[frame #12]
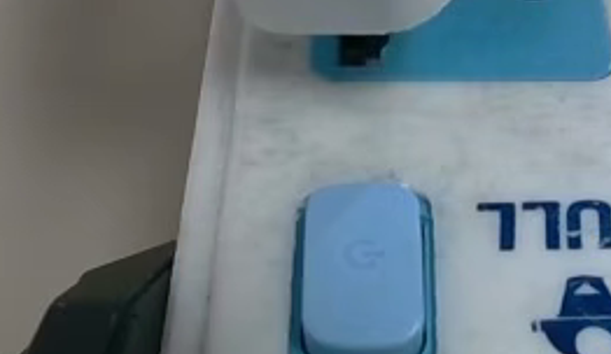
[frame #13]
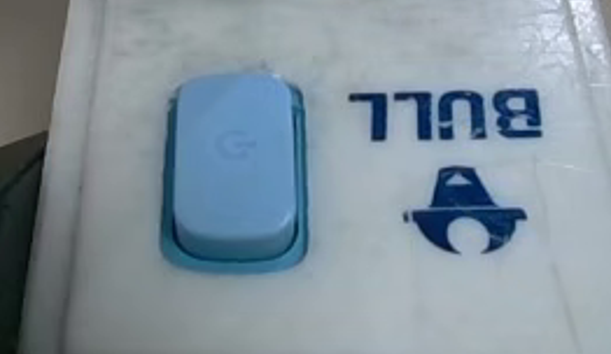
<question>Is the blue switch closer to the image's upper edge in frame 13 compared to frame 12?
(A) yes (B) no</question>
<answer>(A) yes</answer>
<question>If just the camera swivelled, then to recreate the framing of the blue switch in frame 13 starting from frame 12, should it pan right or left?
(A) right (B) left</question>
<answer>(A) right</answer>
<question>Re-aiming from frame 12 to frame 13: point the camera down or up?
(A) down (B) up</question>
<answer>(A) down</answer>
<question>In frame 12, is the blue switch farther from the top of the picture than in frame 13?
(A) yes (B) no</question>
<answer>(A) yes</answer>
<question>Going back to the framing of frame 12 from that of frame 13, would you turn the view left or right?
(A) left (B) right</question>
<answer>(A) left</answer>
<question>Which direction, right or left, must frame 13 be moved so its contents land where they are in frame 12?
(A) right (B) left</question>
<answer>(A) right</answer>
